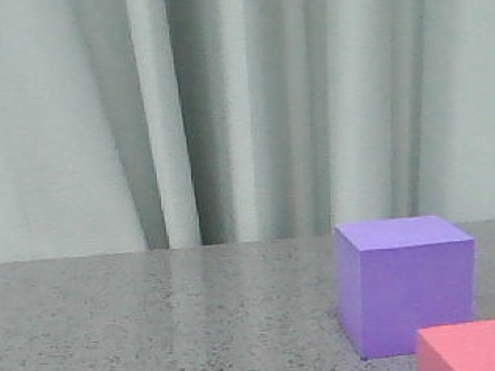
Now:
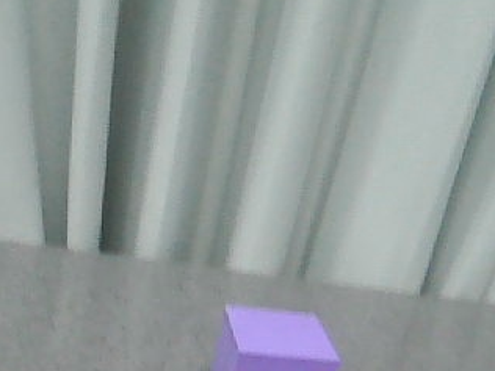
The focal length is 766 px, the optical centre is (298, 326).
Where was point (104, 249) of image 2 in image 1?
[206, 244]
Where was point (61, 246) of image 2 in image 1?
[165, 248]
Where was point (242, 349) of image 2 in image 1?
[363, 249]
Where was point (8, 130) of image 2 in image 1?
[89, 140]
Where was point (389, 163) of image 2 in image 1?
[478, 80]
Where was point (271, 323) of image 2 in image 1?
[391, 228]
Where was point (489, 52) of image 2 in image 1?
out of view
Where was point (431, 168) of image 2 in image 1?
out of view
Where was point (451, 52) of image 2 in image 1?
out of view
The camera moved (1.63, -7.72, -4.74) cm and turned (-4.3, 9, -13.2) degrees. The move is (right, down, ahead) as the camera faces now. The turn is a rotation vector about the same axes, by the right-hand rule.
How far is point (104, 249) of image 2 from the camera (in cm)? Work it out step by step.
Match in image 1: (206, 244)
Lens distortion: small
Corrected for the turn = (206, 244) rotated by (4.3, -9, 13.2) degrees = (109, 148)
Disparity in y = 148 - 249 = -101 px
Pixels from centre = 148 - 326 = -178 px
Depth = (focal length * move down - pixels from centre * move ahead) / disparity = (766 * (-7.72) - (-178) * (-4.74)) / (-101) = (-5913.52 - 843.72) / (-101) = -6757.24 / (-101) = 66.9 cm
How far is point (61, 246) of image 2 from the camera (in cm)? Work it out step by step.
Match in image 1: (165, 248)
Lens distortion: small
Corrected for the turn = (165, 248) rotated by (4.3, -9, 13.2) degrees = (65, 141)
Disparity in y = 141 - 246 = -105 px
Pixels from centre = 141 - 326 = -185 px
Depth = (focal length * move down - pixels from centre * move ahead) / disparity = (766 * (-7.72) - (-185) * (-4.74)) / (-105) = (-5913.52 - 876.9) / (-105) = -6790.42 / (-105) = 64.7 cm
